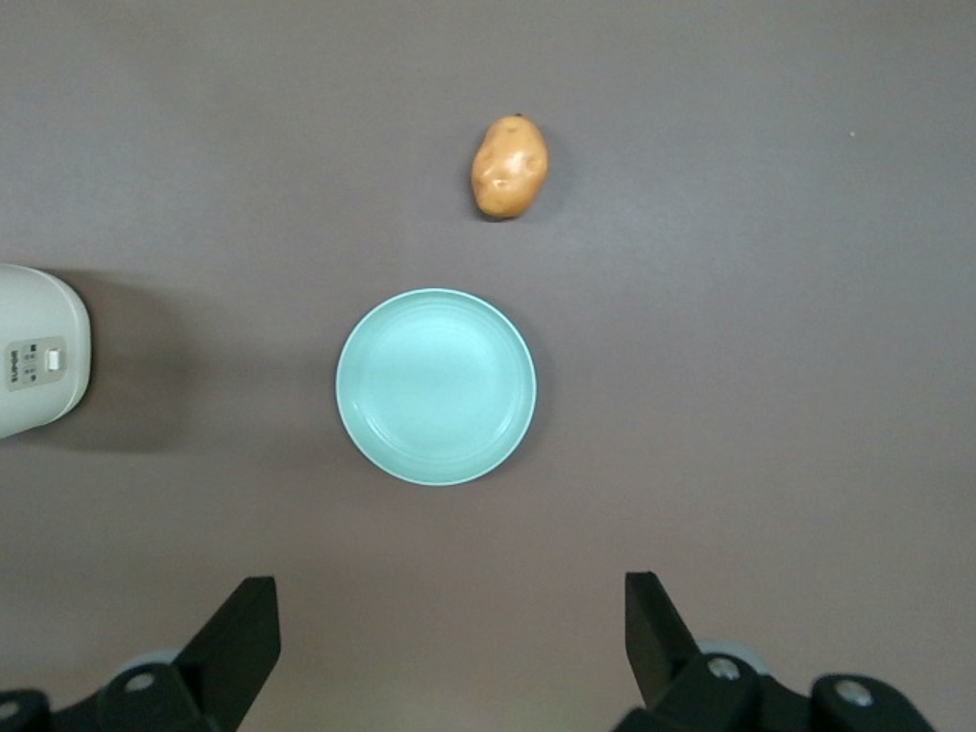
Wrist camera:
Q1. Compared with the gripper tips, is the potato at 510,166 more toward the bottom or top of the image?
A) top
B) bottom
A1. A

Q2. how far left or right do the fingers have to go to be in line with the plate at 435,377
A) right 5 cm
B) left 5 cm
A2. B

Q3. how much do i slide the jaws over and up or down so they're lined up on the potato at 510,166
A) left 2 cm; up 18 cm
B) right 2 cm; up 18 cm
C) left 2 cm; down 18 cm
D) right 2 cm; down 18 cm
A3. B

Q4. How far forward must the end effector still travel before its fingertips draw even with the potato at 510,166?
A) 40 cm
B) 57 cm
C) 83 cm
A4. A

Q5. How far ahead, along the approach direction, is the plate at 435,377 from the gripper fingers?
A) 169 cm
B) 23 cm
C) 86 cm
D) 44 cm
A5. D

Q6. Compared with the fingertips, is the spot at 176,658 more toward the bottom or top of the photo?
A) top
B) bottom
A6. B

